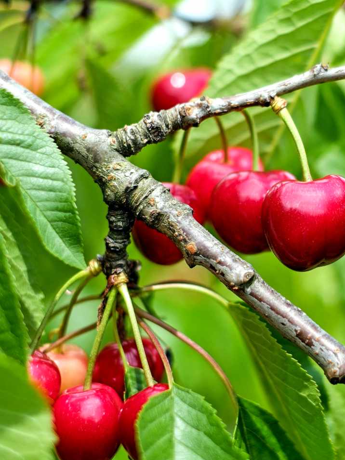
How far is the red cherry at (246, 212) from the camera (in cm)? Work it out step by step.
Opposite edges: (292, 175), (228, 245)
True size ≈ 2.5 cm
Size in pixels = √((292 − 228)² + (245 − 175)²) = 95 px
Focal length ≈ 2490 px
Distance = focal length × true size ÷ size in pixels = 2490 × 2.5 ÷ 95 = 65.5 cm
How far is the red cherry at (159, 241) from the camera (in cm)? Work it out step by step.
Opposite edges: (193, 192), (145, 257)
True size ≈ 2.1 cm
Size in pixels = √((193 − 145)² + (257 − 192)²) = 81 px
Distance = focal length × true size ÷ size in pixels = 2490 × 2.1 ÷ 81 = 64.6 cm
